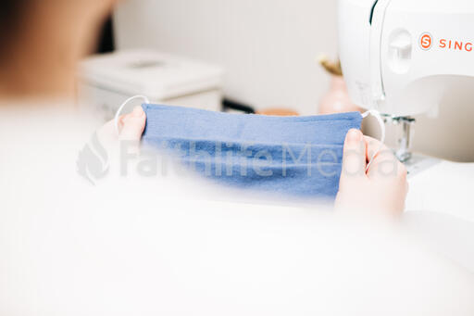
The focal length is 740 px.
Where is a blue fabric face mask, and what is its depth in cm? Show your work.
Position in the image: (255, 147)
Edges: (144, 132), (341, 160)
Apparent span = √((341 − 144)² + (160 − 132)²) = 199 px
Actual span ≈ 18.5 cm
Depth = focal length × actual span / apparent span = 740 × 18.5 / 199 = 68.8 cm
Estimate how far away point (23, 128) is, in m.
0.605
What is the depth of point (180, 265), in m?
0.512
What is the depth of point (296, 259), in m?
0.507
